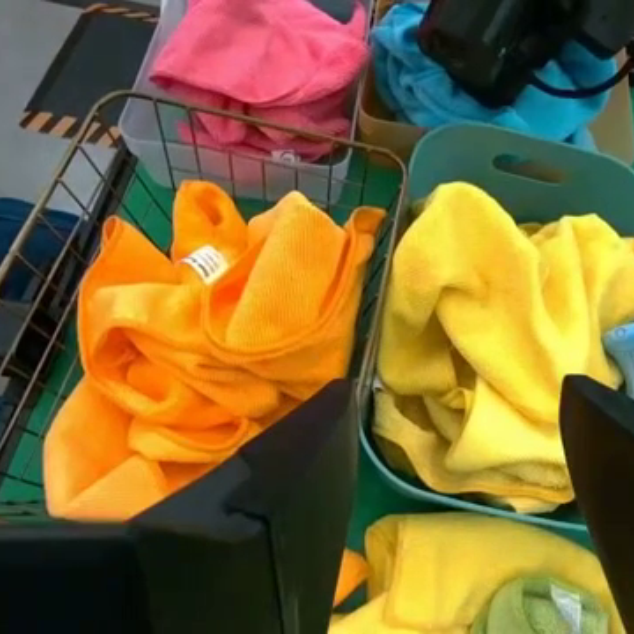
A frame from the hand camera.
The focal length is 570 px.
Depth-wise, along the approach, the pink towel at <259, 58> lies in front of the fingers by 40 centimetres.
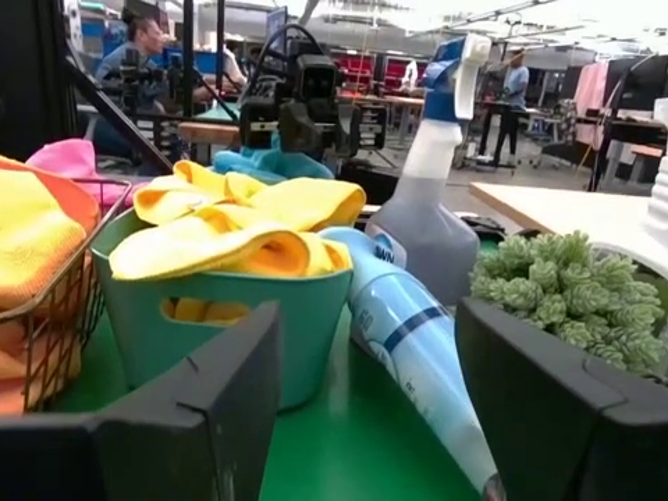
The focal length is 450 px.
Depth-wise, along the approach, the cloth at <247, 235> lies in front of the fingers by 18 centimetres.
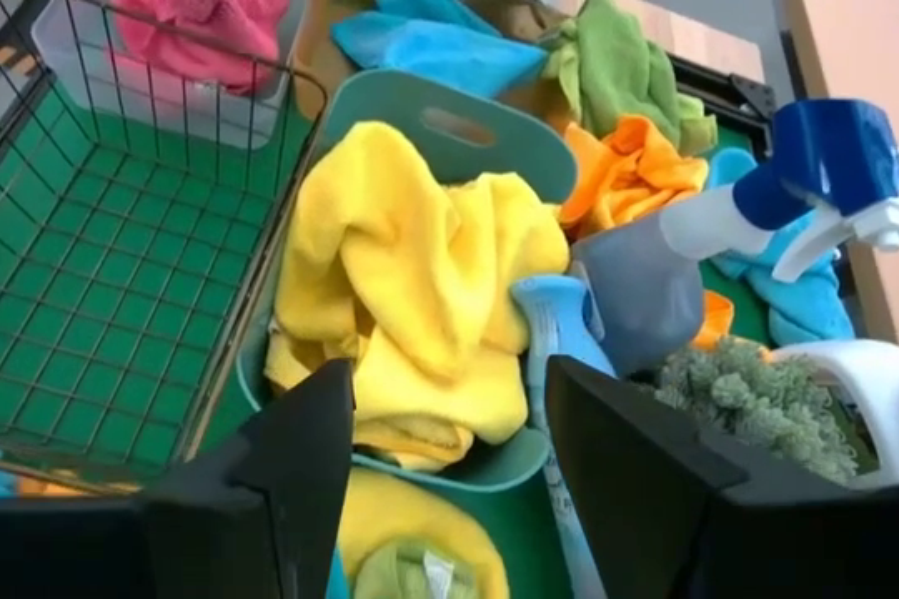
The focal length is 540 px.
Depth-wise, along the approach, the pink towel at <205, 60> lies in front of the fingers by 35 centimetres.
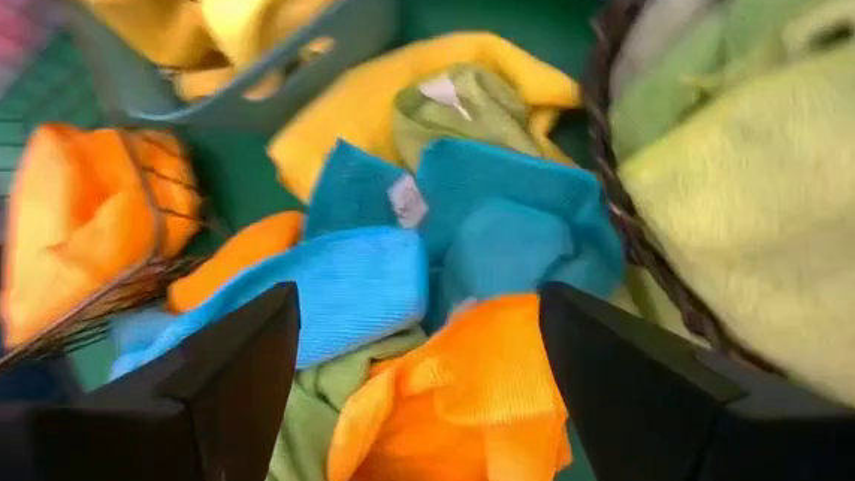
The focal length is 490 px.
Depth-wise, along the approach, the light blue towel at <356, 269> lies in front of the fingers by 14 centimetres.
